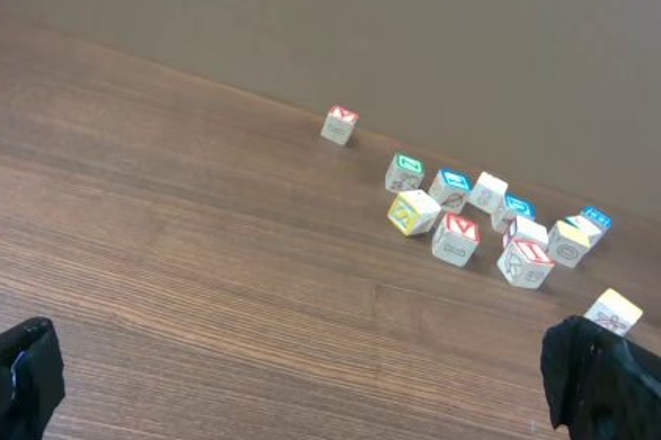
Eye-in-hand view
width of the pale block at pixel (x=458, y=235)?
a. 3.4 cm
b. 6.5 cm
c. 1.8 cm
a. 3.4 cm
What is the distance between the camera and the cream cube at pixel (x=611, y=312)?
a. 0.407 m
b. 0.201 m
a. 0.407 m
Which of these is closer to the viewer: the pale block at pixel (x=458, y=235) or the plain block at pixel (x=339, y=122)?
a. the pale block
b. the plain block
a. the pale block
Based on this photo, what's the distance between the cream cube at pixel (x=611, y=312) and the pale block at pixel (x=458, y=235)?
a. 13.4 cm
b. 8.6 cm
a. 13.4 cm
